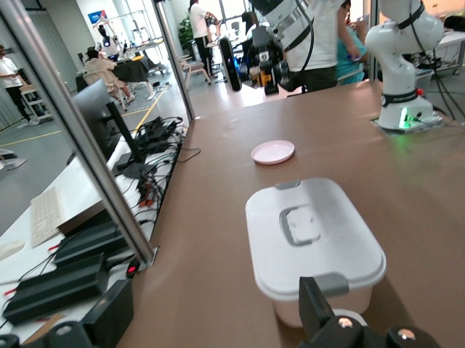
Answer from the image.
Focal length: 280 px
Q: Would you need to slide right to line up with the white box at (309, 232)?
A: Yep.
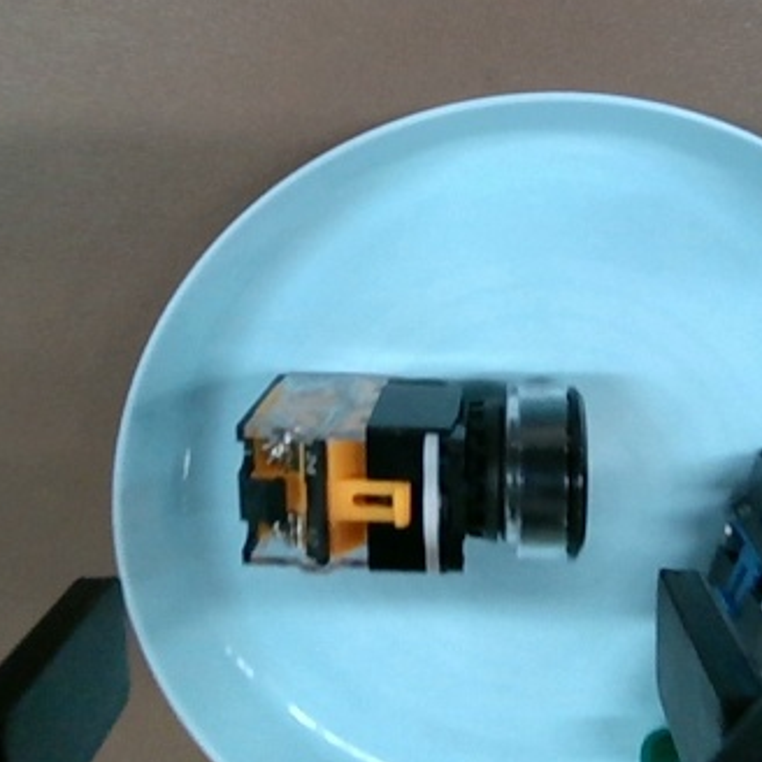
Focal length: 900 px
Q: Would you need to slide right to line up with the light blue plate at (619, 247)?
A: Yep.
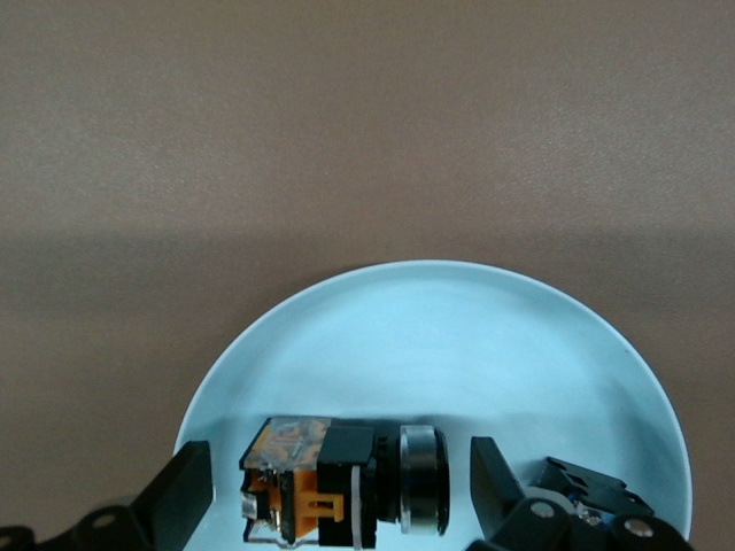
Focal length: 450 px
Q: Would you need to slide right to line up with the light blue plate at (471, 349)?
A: Yep.
